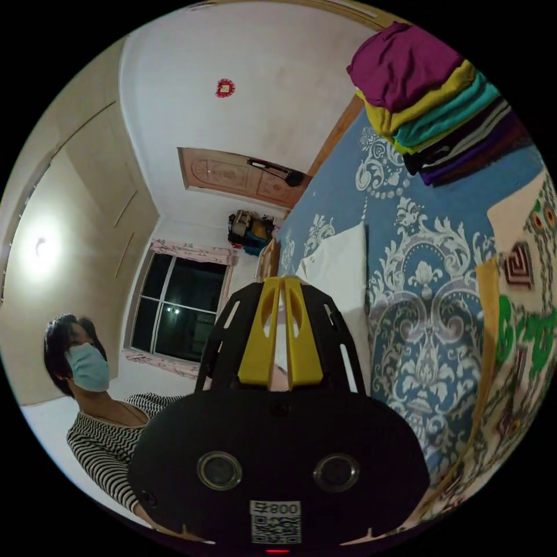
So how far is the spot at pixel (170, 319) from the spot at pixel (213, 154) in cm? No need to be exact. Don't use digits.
four hundred eighty-eight centimetres
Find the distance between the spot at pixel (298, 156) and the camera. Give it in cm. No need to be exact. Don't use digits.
two hundred seventy-four centimetres
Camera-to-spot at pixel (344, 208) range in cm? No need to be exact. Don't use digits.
sixty-five centimetres
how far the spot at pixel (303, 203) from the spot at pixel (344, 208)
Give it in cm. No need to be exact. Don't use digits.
sixty-four centimetres
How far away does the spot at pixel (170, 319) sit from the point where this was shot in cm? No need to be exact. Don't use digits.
four hundred fifty centimetres
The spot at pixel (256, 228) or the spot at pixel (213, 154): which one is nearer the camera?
the spot at pixel (213, 154)
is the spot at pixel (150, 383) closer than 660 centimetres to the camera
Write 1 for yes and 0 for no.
1
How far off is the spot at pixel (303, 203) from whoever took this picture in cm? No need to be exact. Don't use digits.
one hundred twenty-one centimetres
